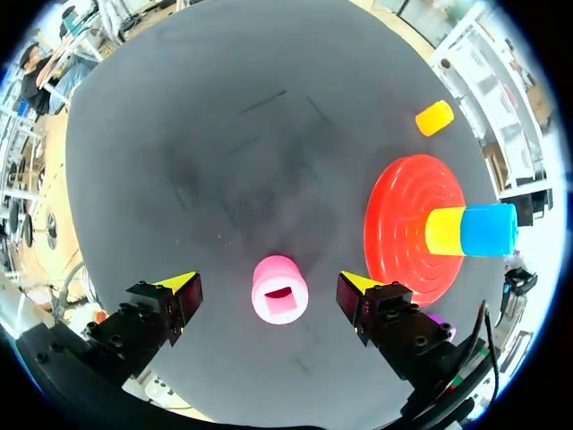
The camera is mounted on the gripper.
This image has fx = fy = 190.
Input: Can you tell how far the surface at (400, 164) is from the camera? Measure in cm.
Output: 14.6 centimeters.
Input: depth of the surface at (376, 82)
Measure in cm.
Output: 17.3 centimeters.
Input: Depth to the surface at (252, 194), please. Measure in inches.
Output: 6.2 inches.
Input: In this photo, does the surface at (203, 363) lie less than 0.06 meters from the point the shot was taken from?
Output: Nope.
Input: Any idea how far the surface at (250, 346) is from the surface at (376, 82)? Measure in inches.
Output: 13.0 inches.
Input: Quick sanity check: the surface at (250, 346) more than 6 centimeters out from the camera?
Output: Yep.
